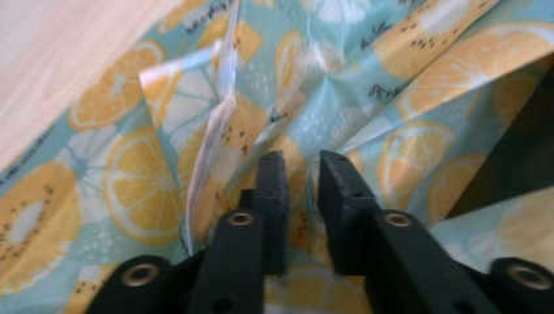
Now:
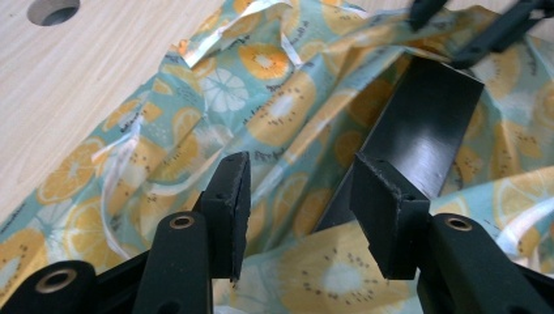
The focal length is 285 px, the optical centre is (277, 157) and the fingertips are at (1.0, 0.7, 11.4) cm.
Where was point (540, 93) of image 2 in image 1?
out of view
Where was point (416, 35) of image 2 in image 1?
out of view
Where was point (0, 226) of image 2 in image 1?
[23, 155]
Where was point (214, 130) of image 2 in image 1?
[318, 49]
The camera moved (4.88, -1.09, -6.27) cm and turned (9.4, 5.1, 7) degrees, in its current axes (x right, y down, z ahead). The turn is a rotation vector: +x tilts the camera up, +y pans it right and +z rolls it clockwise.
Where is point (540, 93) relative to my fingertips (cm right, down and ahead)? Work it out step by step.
Same point in image 1: out of view, so can't triangulate
Depth by eye ≈ 18.7 cm
Right of the camera ≈ 17.5 cm
Down from the camera ≈ -4.2 cm
From the fingertips = (right, down, depth) - fingertips = (17.5, -4.2, 18.7) - (1.0, 0.7, 11.4) = (16.5, -4.9, 7.3) cm
Between the fingers? no
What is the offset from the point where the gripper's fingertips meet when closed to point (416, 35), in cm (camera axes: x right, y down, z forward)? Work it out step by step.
Same point in image 1: out of view, so can't triangulate
Depth by eye ≈ 18.2 cm
Right of the camera = (x - centre x) * depth / focal length = (416 - 277) * 18.2 / 285 = 8.9 cm
Down from the camera = (y - centre y) * depth / focal length = (35 - 157) * 18.2 / 285 = -7.8 cm
From the fingertips = (right, down, depth) - fingertips = (8.9, -7.8, 18.2) - (1.0, 0.7, 11.4) = (7.9, -8.5, 6.8) cm
Between the fingers? no
